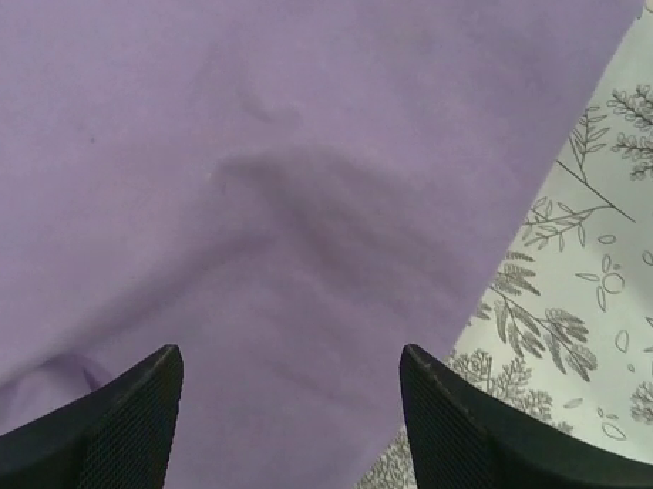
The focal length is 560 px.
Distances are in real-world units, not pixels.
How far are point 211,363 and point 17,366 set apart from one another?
0.086 metres

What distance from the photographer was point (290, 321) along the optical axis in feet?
0.750

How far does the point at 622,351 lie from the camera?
228mm

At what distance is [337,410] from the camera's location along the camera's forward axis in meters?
0.232

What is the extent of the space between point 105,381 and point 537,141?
0.201m

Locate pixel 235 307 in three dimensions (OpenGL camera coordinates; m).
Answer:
(-0.038, -0.026, -0.228)

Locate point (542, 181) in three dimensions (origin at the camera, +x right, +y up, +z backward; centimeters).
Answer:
(8.3, 2.4, -22.1)

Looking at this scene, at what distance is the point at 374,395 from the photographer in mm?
231

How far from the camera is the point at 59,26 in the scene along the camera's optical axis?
21.8 cm

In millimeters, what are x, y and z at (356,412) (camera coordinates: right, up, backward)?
(13, -71, -232)

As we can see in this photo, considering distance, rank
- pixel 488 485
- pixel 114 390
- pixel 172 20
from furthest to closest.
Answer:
pixel 172 20 > pixel 114 390 > pixel 488 485

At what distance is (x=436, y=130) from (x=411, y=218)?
3.5cm

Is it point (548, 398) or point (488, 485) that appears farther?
point (548, 398)

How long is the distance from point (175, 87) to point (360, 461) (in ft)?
0.562

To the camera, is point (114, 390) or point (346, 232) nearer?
point (114, 390)

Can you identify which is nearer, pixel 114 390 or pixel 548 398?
pixel 114 390

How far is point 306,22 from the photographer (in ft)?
0.713

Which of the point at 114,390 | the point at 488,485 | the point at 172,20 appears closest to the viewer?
the point at 488,485

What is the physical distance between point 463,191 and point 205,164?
4.00 inches

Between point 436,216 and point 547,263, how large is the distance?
48 mm

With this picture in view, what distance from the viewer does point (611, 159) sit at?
0.725 ft

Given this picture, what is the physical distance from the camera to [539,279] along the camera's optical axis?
0.226 metres

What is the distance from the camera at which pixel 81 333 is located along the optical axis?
23.0 cm
